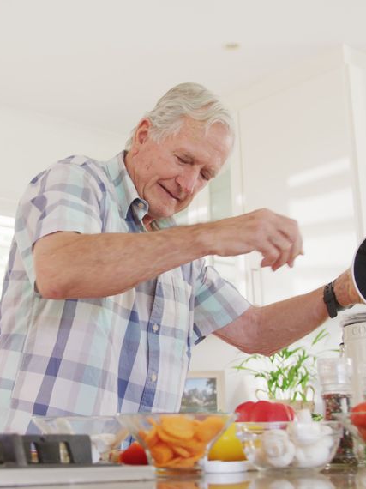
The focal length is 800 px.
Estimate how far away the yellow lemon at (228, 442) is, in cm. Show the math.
Edges: (207, 456), (246, 456)
True size ≈ 4.7 cm
Apparent size = 246 - 207 = 39 px
Distance = focal length · true size / apparent size = 800 · 4.7 / 39 = 96.4 cm
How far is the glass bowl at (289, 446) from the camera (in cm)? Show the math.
Edges: (238, 437), (341, 435)
True size ≈ 11.8 cm
Apparent size = √((341 - 238)² + (437 - 435)²) = 103 px
Distance = focal length · true size / apparent size = 800 · 11.8 / 103 = 91.7 cm
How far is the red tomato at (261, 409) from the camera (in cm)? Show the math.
Edges: (234, 411), (294, 411)
True size ≈ 7.5 cm
Apparent size = 294 - 234 = 60 px
Distance = focal length · true size / apparent size = 800 · 7.5 / 60 = 100.0 cm
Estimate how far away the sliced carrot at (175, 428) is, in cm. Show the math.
Edges: (162, 427), (193, 427)
True size ≈ 3.3 cm
Apparent size = 193 - 162 = 31 px
Distance = focal length · true size / apparent size = 800 · 3.3 / 31 = 85.2 cm
